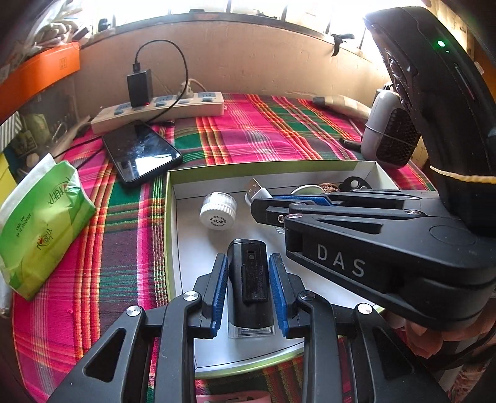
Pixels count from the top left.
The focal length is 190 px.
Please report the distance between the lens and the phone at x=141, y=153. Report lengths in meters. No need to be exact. 0.20 meters.
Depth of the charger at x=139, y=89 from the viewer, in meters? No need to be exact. The camera is 0.24 meters from the charger at x=139, y=89.
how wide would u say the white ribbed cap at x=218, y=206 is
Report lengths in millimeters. About 26 millimeters.
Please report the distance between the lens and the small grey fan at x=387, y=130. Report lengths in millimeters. I'd say 212 millimeters.
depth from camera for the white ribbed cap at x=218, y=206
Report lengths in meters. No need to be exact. I'd say 0.14 meters.
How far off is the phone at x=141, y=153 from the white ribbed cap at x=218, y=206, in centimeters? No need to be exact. Roughly 14 centimeters in a straight line.
